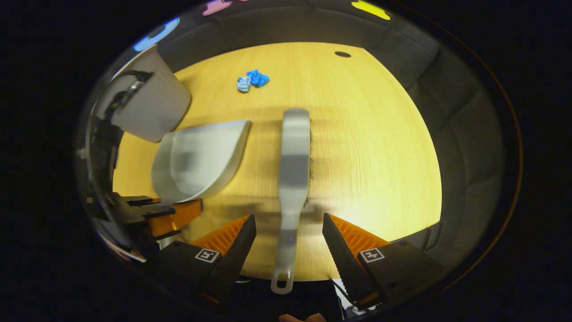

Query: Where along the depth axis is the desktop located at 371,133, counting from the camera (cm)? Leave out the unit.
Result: 20.7
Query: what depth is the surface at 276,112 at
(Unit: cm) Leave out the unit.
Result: 23.5
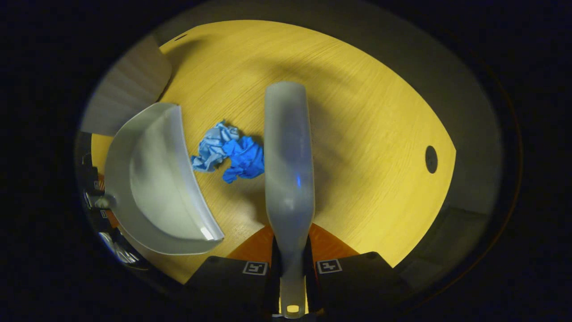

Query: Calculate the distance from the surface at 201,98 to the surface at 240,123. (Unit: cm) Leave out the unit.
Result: 7.3
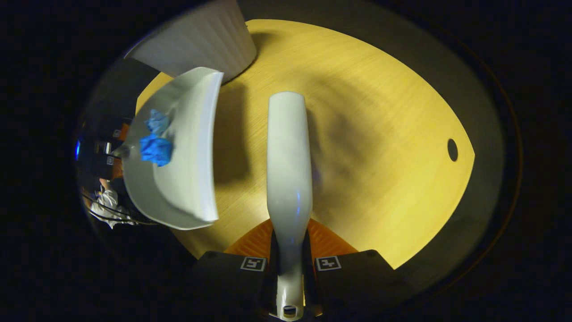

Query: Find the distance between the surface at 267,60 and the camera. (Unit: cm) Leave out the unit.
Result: 18.1
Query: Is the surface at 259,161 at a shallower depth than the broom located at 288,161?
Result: no
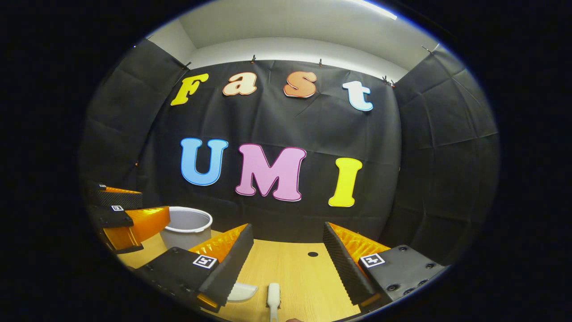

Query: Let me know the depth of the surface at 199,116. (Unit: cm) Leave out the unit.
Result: 59.5
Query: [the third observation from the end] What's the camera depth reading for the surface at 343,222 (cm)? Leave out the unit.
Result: 15.4
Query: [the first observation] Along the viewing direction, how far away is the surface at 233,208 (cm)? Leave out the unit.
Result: 19.4
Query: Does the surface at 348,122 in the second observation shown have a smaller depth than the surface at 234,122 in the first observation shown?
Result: yes
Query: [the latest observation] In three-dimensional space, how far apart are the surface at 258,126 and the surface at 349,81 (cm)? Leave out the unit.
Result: 58.7
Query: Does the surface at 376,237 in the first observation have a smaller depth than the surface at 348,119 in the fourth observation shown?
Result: yes
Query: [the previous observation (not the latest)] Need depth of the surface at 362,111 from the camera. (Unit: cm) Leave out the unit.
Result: 16.8
